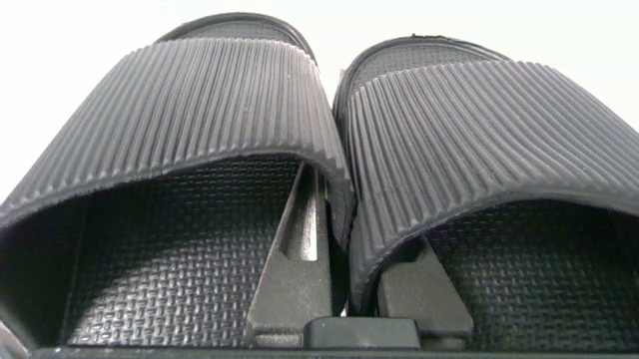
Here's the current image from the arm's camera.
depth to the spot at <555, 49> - 34.1 cm
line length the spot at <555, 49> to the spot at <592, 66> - 3.8 cm
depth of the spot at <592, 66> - 32.8 cm
